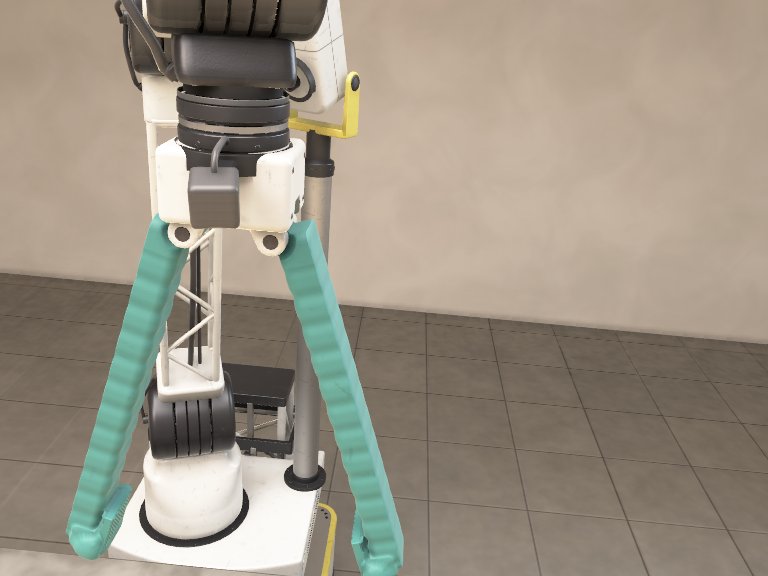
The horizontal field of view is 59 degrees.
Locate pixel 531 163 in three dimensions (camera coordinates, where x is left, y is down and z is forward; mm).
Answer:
(-705, -595, 3244)

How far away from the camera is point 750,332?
3538 millimetres

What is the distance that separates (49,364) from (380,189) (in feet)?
5.485

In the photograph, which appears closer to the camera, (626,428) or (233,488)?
(233,488)

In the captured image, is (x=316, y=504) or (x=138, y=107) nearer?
(x=316, y=504)

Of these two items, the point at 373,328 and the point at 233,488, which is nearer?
the point at 233,488

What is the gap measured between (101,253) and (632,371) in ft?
8.936

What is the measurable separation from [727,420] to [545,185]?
51.80 inches

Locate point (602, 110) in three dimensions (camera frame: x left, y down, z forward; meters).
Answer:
(-1.007, -0.818, 3.130)

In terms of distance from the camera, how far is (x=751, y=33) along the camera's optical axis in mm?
2968

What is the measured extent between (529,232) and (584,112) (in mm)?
621

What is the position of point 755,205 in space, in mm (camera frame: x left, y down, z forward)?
(-1789, -397, 3270)

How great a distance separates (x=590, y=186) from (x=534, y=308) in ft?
2.257

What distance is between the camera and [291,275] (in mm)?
413

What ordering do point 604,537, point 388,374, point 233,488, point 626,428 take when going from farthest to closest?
point 388,374 > point 626,428 > point 604,537 > point 233,488

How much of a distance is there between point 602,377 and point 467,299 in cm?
79.5

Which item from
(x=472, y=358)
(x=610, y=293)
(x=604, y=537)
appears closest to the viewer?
(x=604, y=537)

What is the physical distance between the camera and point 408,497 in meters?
2.266

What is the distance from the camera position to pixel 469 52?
10.035 ft

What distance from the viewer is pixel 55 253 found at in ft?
11.677

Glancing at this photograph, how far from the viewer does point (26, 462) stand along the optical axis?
227.5 cm

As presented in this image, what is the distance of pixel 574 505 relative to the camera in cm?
229.5

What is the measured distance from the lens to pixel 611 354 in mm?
3317
